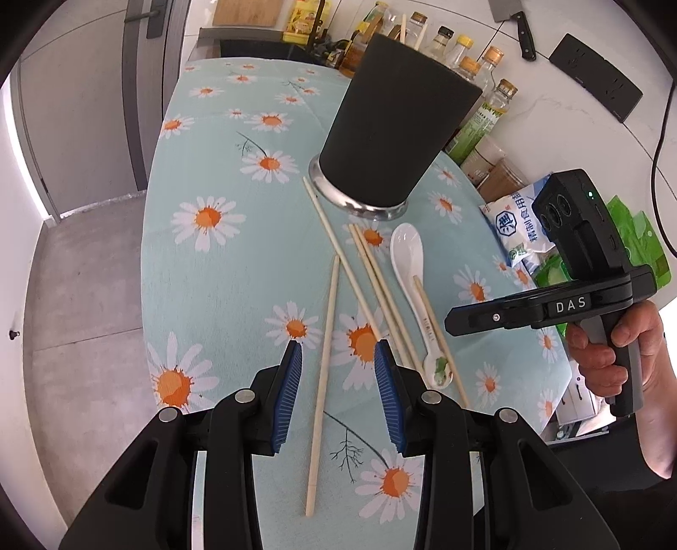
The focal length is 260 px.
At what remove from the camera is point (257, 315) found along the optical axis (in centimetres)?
16.7

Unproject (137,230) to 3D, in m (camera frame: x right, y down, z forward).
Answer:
(-1.028, -0.266, 1.017)

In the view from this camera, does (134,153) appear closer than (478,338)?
No

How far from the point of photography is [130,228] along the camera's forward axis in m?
1.006

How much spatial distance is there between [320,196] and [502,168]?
1.005 ft

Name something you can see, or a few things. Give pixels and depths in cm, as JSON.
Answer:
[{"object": "desk", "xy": [220, 271], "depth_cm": 17.2}]

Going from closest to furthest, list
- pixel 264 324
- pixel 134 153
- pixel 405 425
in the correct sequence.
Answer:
pixel 405 425, pixel 264 324, pixel 134 153

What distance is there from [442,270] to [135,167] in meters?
1.467

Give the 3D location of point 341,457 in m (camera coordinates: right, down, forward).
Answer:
(0.001, 0.109, 0.138)

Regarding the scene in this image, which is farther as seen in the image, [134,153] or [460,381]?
[134,153]

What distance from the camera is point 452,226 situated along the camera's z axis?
0.996ft

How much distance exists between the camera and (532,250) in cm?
31.2

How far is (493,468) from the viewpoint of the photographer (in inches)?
1.84

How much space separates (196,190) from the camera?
19.8 centimetres

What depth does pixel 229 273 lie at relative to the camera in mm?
174

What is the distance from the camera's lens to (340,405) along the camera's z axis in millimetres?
156

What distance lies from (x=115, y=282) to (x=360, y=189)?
1.228 metres

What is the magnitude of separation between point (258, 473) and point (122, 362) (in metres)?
1.062
